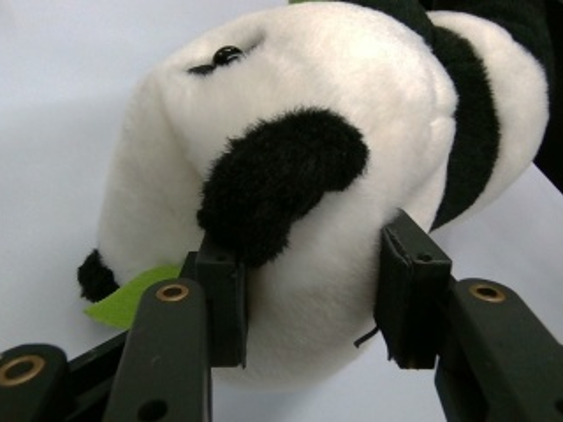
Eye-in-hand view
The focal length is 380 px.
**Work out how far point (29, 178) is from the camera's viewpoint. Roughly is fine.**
177 millimeters

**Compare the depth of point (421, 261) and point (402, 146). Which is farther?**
point (402, 146)

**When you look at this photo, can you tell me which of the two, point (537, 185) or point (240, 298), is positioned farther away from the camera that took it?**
point (537, 185)

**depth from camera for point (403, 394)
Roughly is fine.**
212 millimeters

